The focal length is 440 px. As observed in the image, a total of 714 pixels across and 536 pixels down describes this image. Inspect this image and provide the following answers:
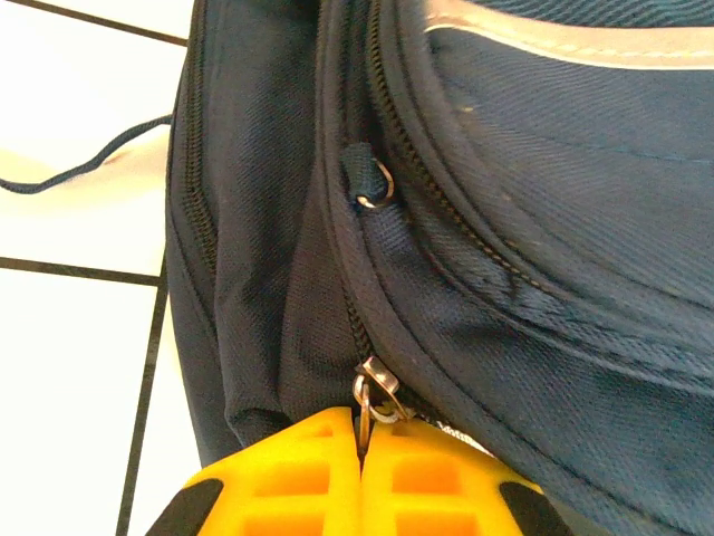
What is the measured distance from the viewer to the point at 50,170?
0.522 ft

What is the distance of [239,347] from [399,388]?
0.039 metres

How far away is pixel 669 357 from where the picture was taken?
0.073 metres

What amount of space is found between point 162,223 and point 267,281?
0.086 meters

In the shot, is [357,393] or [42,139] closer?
[357,393]

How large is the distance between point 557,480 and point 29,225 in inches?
6.94

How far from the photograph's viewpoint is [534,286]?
0.244 feet

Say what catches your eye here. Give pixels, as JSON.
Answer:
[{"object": "thin dark cord", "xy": [78, 171]}, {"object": "metal zip pull ring", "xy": [374, 393]}]

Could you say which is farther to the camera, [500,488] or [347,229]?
[347,229]

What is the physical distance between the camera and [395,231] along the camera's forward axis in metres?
0.082

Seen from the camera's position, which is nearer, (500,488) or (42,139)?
(500,488)

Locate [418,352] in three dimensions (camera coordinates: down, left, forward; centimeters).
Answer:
(1.4, -1.1, 7.7)

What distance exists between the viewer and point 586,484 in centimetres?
6.9

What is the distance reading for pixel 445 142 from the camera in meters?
0.078

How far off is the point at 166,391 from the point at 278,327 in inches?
3.24

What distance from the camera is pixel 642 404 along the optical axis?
73 mm

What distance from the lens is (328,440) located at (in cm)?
7.6

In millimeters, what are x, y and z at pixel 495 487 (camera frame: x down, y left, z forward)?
(31, -20, 62)
